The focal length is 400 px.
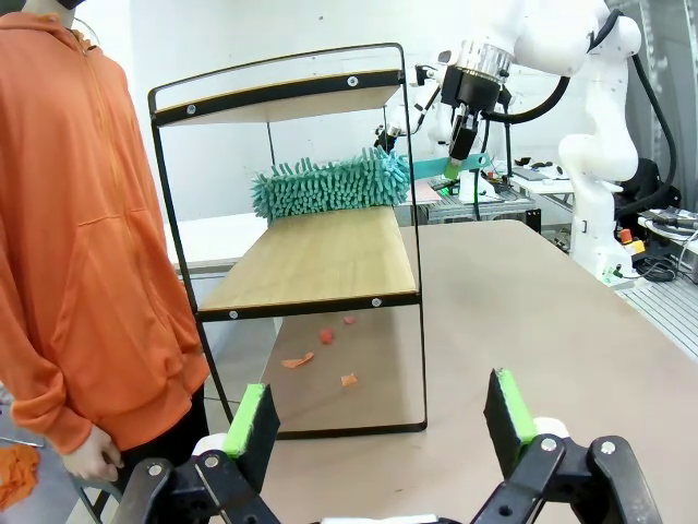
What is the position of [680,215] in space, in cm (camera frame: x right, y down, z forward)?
(114.0, -18.2, 101.5)

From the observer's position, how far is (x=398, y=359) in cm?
51.7

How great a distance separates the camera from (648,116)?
108.57 inches

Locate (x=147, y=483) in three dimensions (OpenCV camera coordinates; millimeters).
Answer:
(-52, 55, 82)

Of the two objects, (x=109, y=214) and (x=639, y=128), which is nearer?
(x=109, y=214)

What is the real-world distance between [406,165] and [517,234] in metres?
0.477

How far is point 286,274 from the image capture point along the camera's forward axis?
40.2 centimetres

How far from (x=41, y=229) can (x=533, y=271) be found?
82.7cm

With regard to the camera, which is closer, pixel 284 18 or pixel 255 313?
pixel 255 313

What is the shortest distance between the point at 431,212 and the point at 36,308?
6.234 ft

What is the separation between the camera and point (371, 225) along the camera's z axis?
0.548m

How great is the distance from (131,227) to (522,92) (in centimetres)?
371.0

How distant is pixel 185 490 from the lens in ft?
0.283

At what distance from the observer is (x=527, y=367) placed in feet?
1.506

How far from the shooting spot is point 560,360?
46.0 cm

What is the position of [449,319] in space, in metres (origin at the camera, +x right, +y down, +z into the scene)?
(0.156, 0.079, 0.601)

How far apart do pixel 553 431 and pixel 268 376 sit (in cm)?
45.5

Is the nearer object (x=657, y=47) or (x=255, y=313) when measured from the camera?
(x=255, y=313)

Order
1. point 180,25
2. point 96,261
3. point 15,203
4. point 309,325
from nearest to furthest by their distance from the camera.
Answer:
1. point 15,203
2. point 96,261
3. point 309,325
4. point 180,25

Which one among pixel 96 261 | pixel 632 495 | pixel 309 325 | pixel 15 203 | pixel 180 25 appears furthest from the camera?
pixel 180 25

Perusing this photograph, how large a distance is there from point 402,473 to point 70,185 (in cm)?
50.3

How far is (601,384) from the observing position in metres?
0.396

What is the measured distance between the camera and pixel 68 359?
411mm
